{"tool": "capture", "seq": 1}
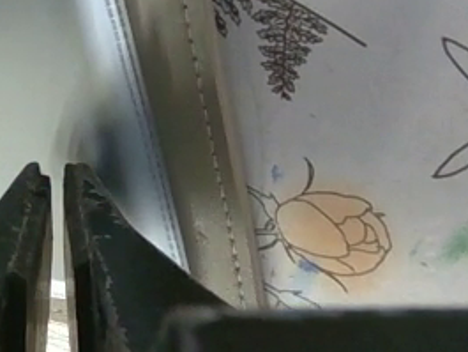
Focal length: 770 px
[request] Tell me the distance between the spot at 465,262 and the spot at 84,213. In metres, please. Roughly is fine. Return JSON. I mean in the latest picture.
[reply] {"result_m": 0.06}
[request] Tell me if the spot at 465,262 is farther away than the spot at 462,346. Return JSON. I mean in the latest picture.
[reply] {"result": true}
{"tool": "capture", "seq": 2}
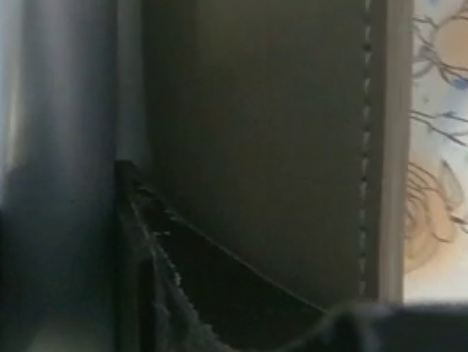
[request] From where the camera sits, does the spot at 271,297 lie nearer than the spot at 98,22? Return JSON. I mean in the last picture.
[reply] {"result": true}
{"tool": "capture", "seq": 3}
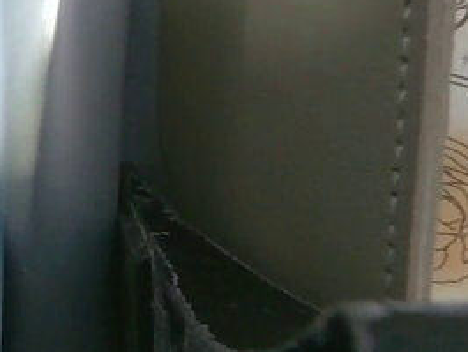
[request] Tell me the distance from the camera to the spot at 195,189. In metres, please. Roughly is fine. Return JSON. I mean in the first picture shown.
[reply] {"result_m": 0.14}
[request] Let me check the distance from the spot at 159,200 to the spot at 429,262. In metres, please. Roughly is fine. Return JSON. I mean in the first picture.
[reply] {"result_m": 0.05}
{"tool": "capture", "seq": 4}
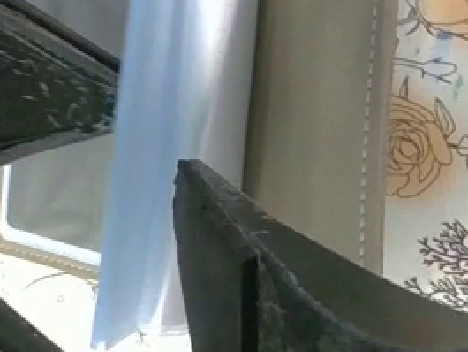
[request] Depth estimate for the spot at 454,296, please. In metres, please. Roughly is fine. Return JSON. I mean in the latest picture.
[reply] {"result_m": 0.21}
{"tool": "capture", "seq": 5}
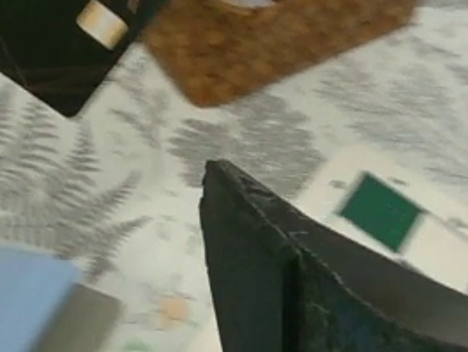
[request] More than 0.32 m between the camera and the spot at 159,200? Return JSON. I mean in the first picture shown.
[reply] {"result": false}
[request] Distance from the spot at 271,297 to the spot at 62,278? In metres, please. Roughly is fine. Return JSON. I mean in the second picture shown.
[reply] {"result_m": 0.05}
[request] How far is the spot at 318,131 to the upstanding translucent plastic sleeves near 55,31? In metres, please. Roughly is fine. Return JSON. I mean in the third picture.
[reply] {"result_m": 0.04}
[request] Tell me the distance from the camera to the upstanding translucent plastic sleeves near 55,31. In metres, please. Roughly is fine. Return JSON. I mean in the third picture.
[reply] {"result_m": 0.10}
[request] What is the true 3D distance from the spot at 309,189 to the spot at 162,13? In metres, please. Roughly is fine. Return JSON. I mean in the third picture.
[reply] {"result_m": 0.04}
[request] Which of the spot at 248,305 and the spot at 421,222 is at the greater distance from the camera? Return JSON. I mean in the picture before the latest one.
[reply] {"result": "spot at 421,222"}
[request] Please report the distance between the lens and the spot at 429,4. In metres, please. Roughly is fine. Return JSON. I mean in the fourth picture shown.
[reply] {"result_m": 0.21}
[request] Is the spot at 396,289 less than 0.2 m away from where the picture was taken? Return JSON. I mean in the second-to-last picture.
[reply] {"result": true}
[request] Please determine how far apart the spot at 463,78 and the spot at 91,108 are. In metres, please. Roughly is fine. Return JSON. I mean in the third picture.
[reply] {"result_m": 0.06}
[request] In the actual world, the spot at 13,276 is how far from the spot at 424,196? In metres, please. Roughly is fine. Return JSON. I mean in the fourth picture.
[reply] {"result_m": 0.14}
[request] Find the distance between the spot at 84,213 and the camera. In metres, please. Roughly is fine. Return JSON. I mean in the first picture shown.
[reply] {"result_m": 0.11}
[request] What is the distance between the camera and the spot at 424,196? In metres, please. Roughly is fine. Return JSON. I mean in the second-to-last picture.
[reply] {"result_m": 0.21}
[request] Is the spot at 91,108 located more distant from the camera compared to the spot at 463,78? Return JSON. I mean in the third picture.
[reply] {"result": false}
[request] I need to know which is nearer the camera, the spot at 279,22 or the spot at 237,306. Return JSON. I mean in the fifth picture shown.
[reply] {"result": "spot at 237,306"}
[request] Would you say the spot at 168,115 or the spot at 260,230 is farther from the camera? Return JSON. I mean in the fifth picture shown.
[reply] {"result": "spot at 168,115"}
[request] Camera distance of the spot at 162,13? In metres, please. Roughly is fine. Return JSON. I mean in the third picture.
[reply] {"result_m": 0.12}
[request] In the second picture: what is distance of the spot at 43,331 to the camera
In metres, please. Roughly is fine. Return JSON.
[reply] {"result_m": 0.12}
